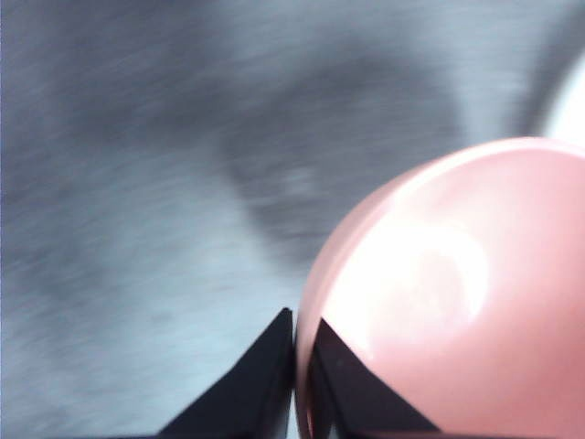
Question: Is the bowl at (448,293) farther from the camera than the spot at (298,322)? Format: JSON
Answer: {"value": true}

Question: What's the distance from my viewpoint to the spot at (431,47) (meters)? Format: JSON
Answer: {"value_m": 0.211}

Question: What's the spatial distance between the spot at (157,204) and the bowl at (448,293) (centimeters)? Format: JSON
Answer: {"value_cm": 12.9}

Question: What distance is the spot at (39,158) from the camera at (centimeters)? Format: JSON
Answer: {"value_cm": 17.3}

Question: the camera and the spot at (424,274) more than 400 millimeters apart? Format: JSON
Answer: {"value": false}

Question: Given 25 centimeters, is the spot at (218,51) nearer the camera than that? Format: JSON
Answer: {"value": true}

